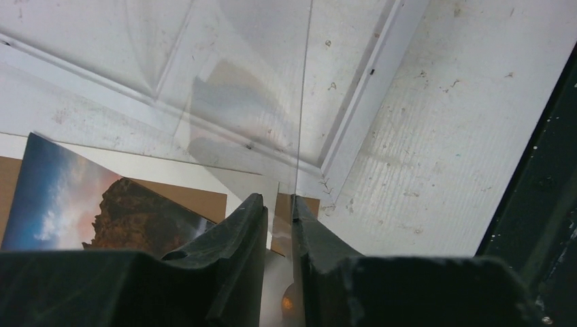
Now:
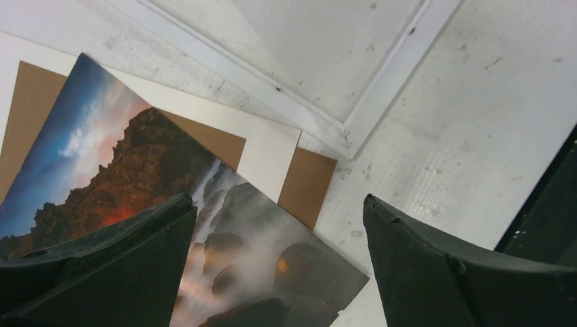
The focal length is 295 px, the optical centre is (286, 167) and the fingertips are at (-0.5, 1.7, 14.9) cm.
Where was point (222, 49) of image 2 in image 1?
[179, 110]
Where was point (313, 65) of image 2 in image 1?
[278, 111]
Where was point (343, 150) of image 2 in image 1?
[324, 189]
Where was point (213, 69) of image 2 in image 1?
[177, 130]
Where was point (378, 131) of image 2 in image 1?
[355, 166]
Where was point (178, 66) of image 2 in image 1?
[139, 132]
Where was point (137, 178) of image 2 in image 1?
[125, 248]
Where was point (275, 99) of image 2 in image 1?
[247, 157]
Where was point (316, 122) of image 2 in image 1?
[293, 168]
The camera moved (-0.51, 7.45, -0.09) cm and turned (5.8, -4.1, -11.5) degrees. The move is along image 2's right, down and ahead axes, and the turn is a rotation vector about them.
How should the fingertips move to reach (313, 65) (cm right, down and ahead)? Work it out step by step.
In image 1: (278, 111)
Lens distortion: small
With the camera's turn undone = (278, 111) rotated by (-5.8, 4.1, 11.5) degrees = (307, 143)
Disparity in y = 143 − 65 = 78 px
Pixels from centre = 143 − 167 = -24 px
Depth = (focal length × move down − pixels from centre × move ahead) / disparity = (295 × 7.45 − (-24) × (-0.09)) / 78 = (2197.75 − 2.16) / 78 = 2195.59 / 78 = 28.1 cm
Right of the camera = (x − centre x) × depth / focal length = (313 − 286) × 28.1 / 295 = 2.6 cm
Down from the camera = (y − centre y) × depth / focal length = (65 − 167) × 28.1 / 295 = -9.7 cm
From the fingertips = (right, down, depth) − fingertips = (2.6, -9.7, 28.1) − (-0.5, 1.7, 14.9) = (3.1, -11.4, 13.2) cm
Would the fingertips close on that exact spot? no
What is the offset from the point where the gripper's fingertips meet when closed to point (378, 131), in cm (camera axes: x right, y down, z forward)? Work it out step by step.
In image 1: (355, 166)
Lens distortion: small
With the camera's turn undone = (355, 166) rotated by (-5.8, 4.1, 11.5) degrees = (374, 212)
Disparity in y = 212 − 131 = 81 px
Pixels from centre = 212 − 167 = 45 px
Depth = (focal length × move down − pixels from centre × move ahead) / disparity = (295 × 7.45 − 45 × (-0.09)) / 81 = (2197.75 − (-4.05)) / 81 = 2201.8 / 81 = 27.2 cm
Right of the camera = (x − centre x) × depth / focal length = (378 − 286) × 27.2 / 295 = 8.5 cm
Down from the camera = (y − centre y) × depth / focal length = (131 − 167) × 27.2 / 295 = -3.3 cm
From the fingertips = (right, down, depth) − fingertips = (8.5, -3.3, 27.2) − (-0.5, 1.7, 14.9) = (9.0, -5.0, 12.3) cm
Would the fingertips close on that exact spot? no
